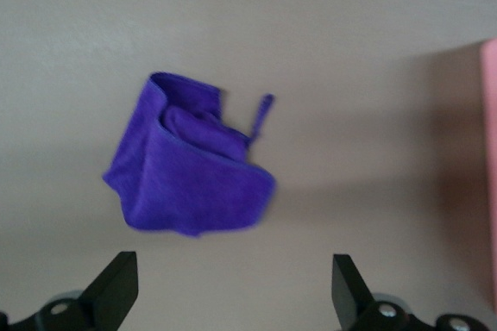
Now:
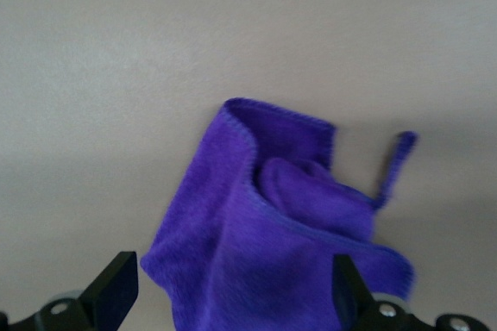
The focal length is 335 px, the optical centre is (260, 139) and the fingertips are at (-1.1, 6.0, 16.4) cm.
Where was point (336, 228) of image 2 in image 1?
[219, 152]
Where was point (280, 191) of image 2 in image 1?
[177, 126]
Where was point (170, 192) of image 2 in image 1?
[121, 132]
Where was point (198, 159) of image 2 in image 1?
[136, 110]
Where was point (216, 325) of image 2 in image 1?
[145, 206]
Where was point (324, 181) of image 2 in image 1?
[212, 123]
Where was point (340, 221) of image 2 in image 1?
[221, 147]
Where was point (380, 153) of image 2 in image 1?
[252, 107]
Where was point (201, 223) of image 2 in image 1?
[138, 150]
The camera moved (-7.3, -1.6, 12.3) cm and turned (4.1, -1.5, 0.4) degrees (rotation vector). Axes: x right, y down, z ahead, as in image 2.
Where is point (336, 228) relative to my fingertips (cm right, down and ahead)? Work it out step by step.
In image 1: (219, 152)
Lens distortion: small
With the camera's turn undone = (219, 152) rotated by (-4.1, 1.5, -0.4) degrees = (228, 176)
Shift in x = 228 - 336 = -108 px
Pixels from centre = 228 - 260 = -32 px
Depth = (focal length × move right - pixels from centre × move ahead) / shift = (335 × (-7.3) - (-32) × 12.3) / (-108) = (-2445.5 - (-393.6)) / (-108) = -2051.9 / (-108) = 19.0 cm
Right of the camera = (x - centre x) × depth / focal length = (336 - 260) × 19.0 / 335 = 4.3 cm
Down from the camera = (y - centre y) × depth / focal length = (228 - 139) × 19.0 / 335 = 5.0 cm
Offset = (right, down, depth) - fingertips = (4.3, 5.0, 19.0) - (-1.1, 6.0, 16.4) = (5.4, -1.0, 2.6) cm
Between the fingers? no
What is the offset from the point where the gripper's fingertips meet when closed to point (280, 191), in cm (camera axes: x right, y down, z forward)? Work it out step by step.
In image 1: (177, 126)
Lens distortion: small
With the camera's turn undone = (177, 126) rotated by (-4.1, 1.5, -0.4) degrees = (186, 151)
Shift in x = 186 - 280 = -94 px
Pixels from centre = 186 - 260 = -74 px
Depth = (focal length × move right - pixels from centre × move ahead) / shift = (335 × (-7.3) - (-74) × 12.3) / (-94) = (-2445.5 - (-910.2)) / (-94) = -1535.3 / (-94) = 16.3 cm
Right of the camera = (x - centre x) × depth / focal length = (280 - 260) × 16.3 / 335 = 1.0 cm
Down from the camera = (y - centre y) × depth / focal length = (191 - 139) × 16.3 / 335 = 2.5 cm
Offset = (right, down, depth) - fingertips = (1.0, 2.5, 16.3) - (-1.1, 6.0, 16.4) = (2.1, -3.5, -0.1) cm
Between the fingers? no
